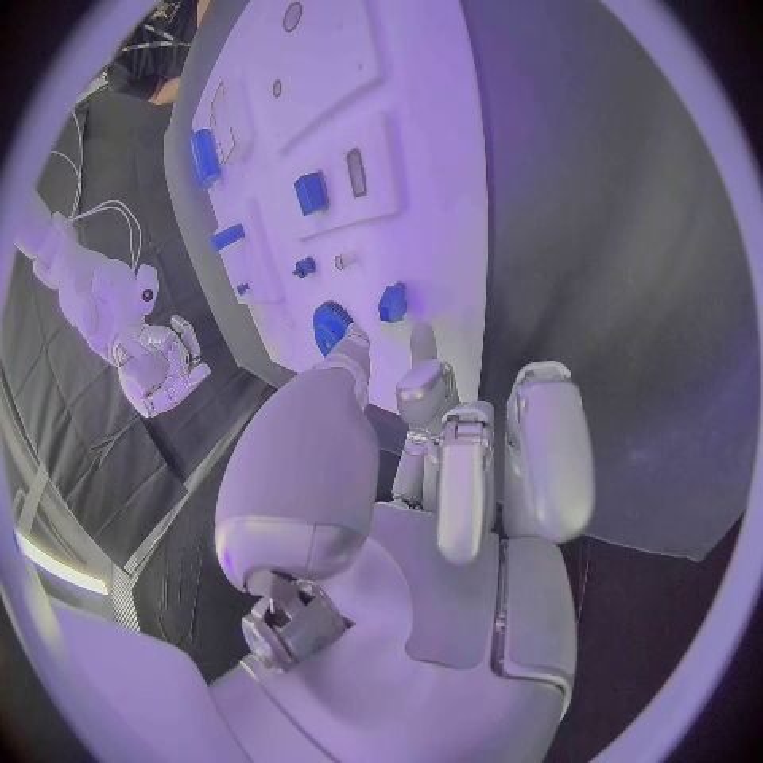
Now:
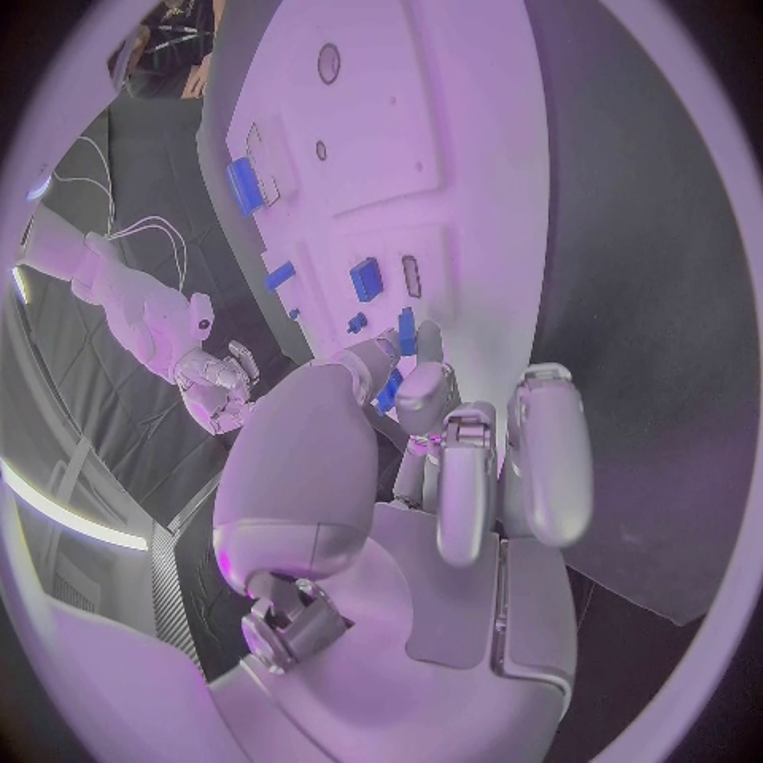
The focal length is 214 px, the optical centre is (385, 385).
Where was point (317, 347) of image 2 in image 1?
[267, 332]
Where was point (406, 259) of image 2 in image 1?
[350, 156]
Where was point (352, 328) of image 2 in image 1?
[298, 270]
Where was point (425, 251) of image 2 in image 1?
[367, 140]
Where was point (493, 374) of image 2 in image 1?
[450, 262]
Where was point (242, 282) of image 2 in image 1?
[198, 297]
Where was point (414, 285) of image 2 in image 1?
[359, 184]
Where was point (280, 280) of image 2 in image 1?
[227, 241]
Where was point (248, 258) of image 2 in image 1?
[202, 253]
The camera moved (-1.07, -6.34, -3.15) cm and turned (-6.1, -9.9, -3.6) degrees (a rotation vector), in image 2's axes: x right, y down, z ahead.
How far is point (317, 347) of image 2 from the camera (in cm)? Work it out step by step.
Same point in image 1: (267, 332)
Lens distortion: too large to triangulate
Estimated depth: about 38.6 cm
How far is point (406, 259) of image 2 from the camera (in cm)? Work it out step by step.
Same point in image 1: (350, 156)
Lens distortion: too large to triangulate
Estimated depth: about 12.5 cm
